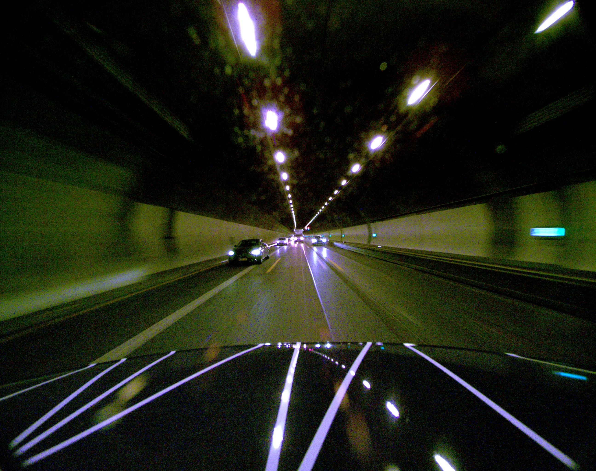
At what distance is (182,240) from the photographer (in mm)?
11817

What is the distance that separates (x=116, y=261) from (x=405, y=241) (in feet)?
69.1

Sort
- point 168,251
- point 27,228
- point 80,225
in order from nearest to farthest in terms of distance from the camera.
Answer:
point 27,228 < point 80,225 < point 168,251

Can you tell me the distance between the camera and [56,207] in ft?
17.1

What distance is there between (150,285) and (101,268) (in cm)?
156

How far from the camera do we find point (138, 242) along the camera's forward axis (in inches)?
338

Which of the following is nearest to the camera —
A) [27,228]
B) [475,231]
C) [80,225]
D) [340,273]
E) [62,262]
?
[27,228]

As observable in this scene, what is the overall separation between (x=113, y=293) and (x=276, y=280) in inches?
201

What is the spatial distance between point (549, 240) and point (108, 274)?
1621cm

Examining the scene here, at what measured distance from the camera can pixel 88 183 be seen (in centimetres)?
581

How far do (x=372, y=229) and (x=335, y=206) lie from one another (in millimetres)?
10527

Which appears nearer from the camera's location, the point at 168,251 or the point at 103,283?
the point at 103,283

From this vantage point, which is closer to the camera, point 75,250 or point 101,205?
point 75,250

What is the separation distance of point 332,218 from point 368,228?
68.1 feet

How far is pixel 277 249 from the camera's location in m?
26.3

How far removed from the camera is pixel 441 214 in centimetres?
1475

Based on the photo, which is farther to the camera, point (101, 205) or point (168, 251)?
point (168, 251)

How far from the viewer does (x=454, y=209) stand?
1341 centimetres

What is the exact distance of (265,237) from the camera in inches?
1560

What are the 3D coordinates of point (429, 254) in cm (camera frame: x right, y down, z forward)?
(884, 116, 1415)

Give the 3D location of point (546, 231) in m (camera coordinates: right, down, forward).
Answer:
(10.16, -0.27, 8.60)

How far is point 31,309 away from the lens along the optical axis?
14.8ft

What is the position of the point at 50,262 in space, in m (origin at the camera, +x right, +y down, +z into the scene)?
(-6.03, 0.61, 5.07)
